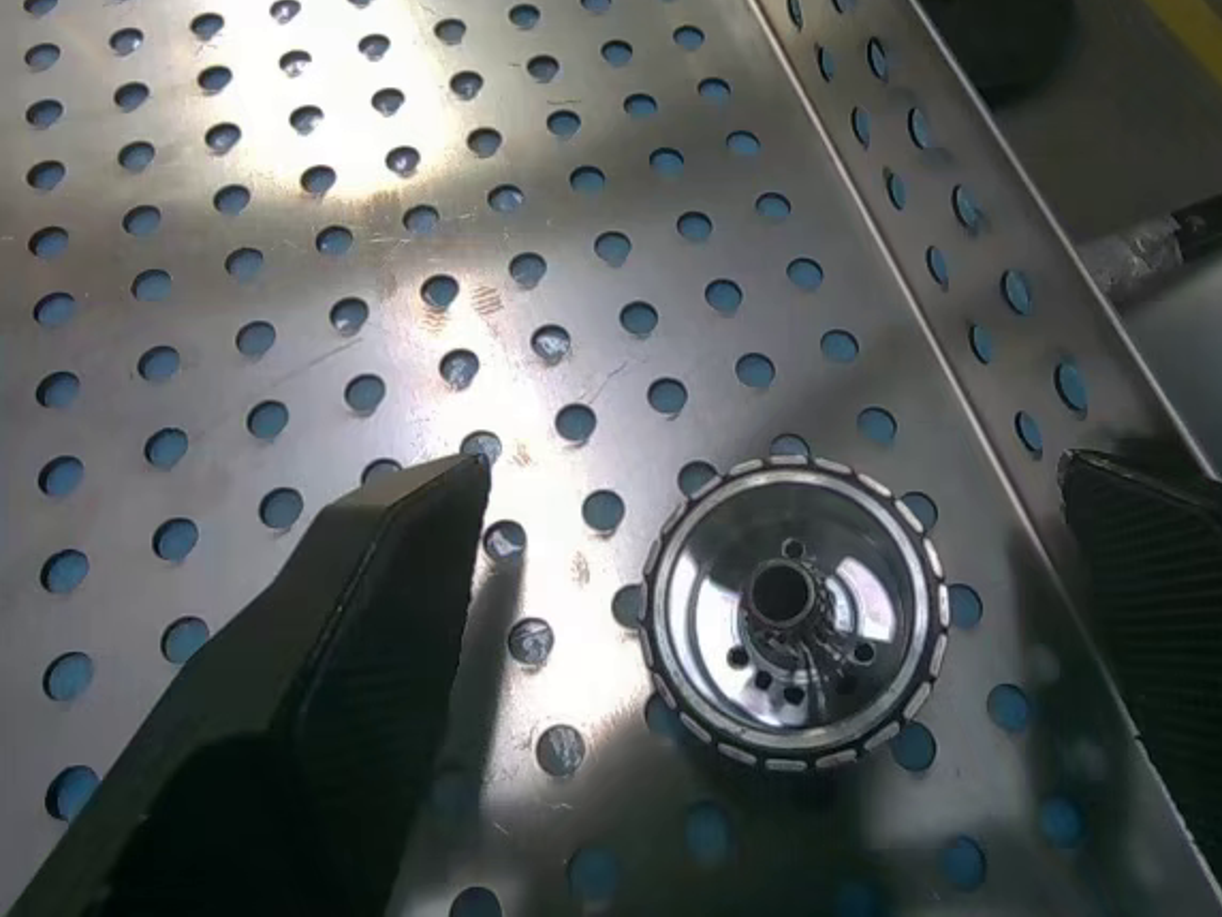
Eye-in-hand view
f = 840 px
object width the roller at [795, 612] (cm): 3
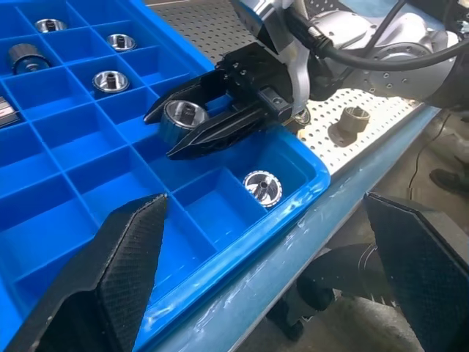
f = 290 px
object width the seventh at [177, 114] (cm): 3
